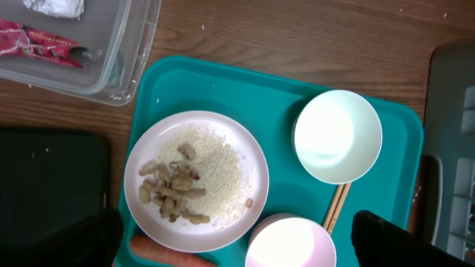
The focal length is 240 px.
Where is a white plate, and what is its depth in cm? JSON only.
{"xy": [187, 237], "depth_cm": 32.8}
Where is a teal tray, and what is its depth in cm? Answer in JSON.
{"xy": [187, 84], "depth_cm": 32.5}
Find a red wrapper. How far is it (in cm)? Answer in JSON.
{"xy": [25, 41], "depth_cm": 26.5}
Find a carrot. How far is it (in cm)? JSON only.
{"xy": [145, 248], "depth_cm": 30.5}
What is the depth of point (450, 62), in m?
0.34
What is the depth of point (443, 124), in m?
0.34
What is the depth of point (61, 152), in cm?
30.8
